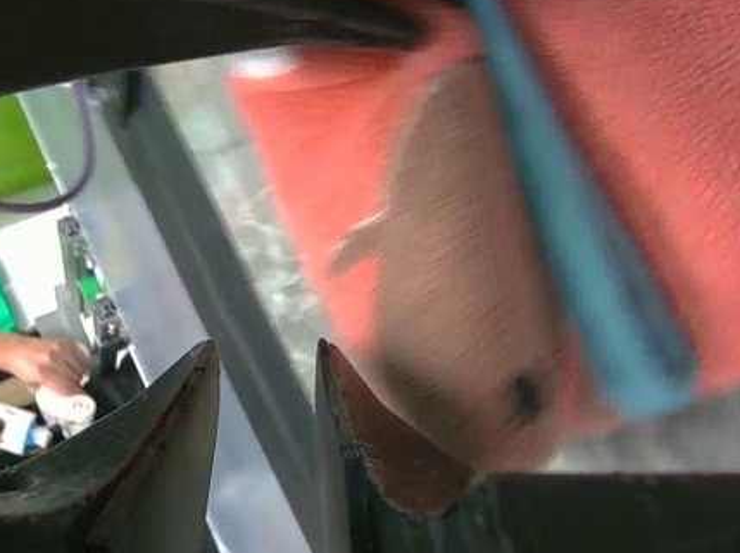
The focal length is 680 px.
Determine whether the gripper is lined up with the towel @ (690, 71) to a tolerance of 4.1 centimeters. No.
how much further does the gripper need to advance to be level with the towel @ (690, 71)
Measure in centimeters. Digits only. 1.6
